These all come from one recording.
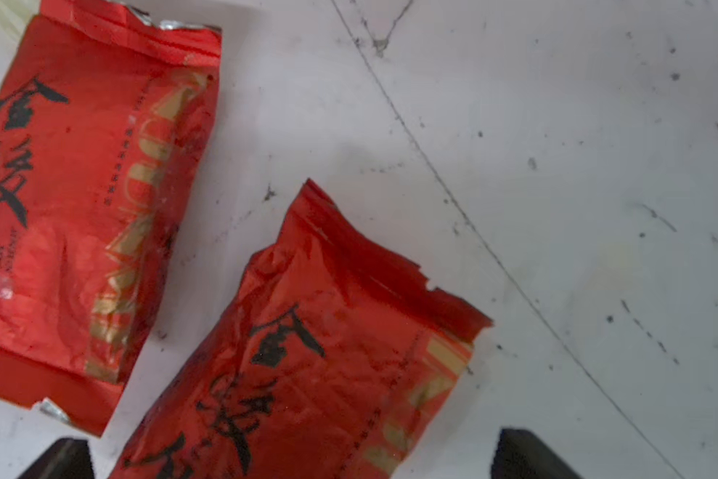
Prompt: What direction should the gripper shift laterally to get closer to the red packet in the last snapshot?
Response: Left.

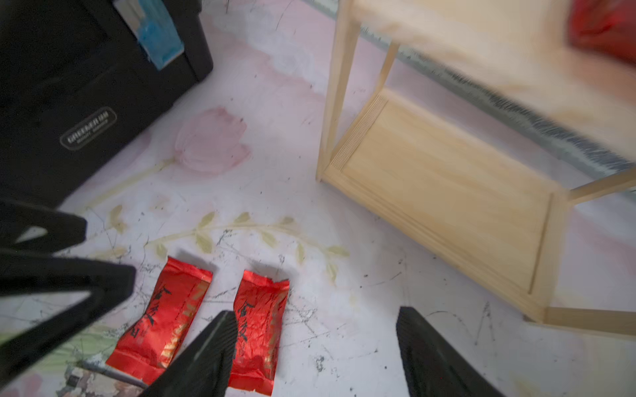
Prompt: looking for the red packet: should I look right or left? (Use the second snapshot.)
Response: Left.

